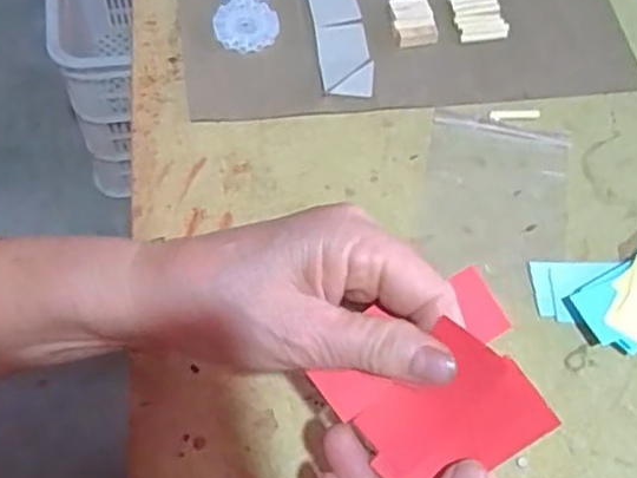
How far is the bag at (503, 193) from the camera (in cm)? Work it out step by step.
Edge pixels: (493, 121), (493, 274)
Real size ≈ 8.6 cm
Size in the image = 274 − 121 = 153 px
Focal length ≈ 710 px
Depth = focal length × real size ÷ size in the image = 710 × 8.6 ÷ 153 = 39.9 cm
